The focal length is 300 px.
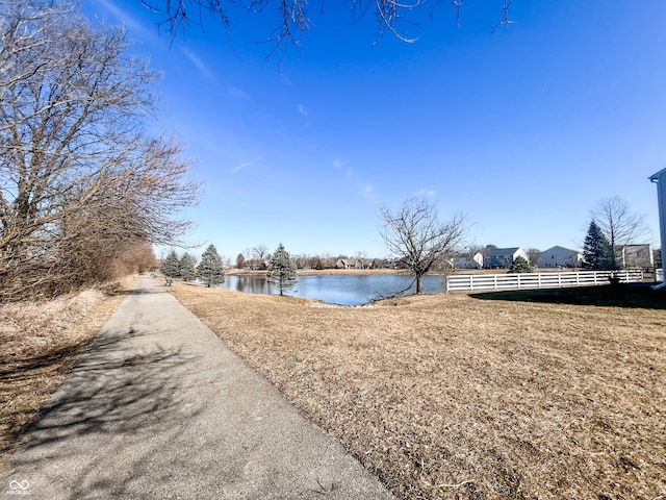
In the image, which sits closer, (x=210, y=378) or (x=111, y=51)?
(x=210, y=378)

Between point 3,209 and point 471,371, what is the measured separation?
23.2ft

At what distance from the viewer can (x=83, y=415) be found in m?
3.07

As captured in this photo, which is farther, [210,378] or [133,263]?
[133,263]

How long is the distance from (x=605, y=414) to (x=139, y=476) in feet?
13.3

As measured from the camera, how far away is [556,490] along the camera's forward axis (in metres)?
1.88

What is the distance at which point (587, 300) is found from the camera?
35.9ft

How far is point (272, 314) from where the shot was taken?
31.6 feet

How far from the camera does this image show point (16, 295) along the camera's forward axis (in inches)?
229

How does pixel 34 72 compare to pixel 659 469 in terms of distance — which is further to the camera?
pixel 34 72

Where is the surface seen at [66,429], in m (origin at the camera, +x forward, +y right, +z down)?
(2.78, -2.50, 1.68)

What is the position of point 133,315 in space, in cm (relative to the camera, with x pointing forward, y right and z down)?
(1053, -708, 231)

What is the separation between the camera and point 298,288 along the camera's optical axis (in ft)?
131

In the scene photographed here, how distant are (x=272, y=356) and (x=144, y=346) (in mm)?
3042

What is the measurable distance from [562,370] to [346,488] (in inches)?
146

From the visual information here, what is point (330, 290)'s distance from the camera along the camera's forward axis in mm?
34812

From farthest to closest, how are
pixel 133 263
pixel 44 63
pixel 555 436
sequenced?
pixel 133 263
pixel 44 63
pixel 555 436

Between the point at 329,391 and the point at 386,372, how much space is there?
3.23ft

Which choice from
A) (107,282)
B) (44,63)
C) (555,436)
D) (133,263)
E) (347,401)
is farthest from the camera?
(133,263)

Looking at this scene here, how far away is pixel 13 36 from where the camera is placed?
11.7ft

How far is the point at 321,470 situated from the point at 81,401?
10.2 feet

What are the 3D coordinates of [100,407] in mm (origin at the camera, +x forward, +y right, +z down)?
(3242, -2544, 1724)

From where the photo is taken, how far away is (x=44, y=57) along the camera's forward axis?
411 cm
